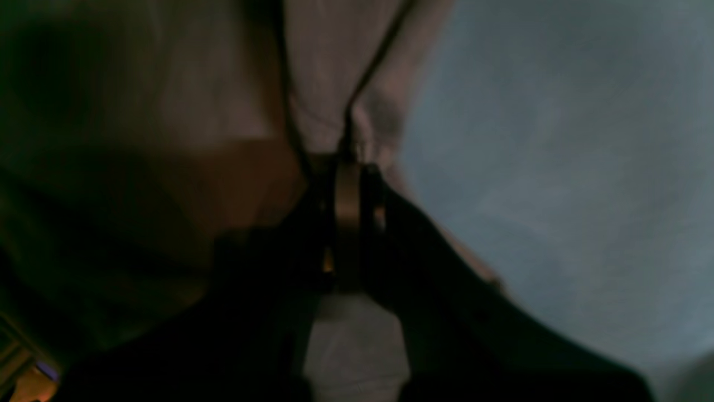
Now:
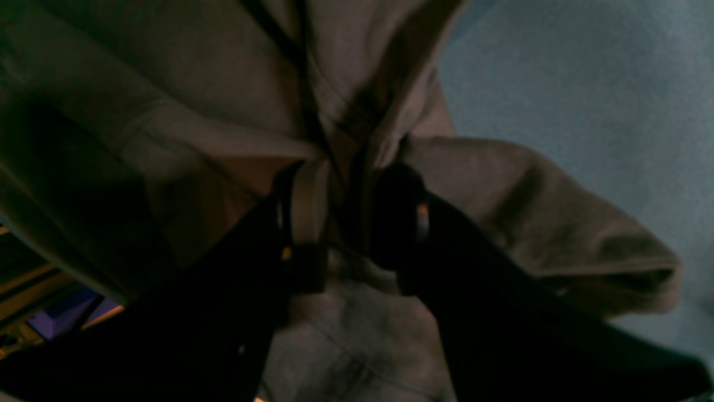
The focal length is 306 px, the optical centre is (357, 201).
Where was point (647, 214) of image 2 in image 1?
hidden
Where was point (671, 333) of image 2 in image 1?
out of view
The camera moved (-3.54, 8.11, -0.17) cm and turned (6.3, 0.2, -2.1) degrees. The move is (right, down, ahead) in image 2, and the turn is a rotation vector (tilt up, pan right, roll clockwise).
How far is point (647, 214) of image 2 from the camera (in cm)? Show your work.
Same point in image 1: hidden, so can't triangulate
Depth ≈ 13.4 cm
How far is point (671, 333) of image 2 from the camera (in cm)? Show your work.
Same point in image 1: out of view, so can't triangulate
Depth ≈ 14.6 cm
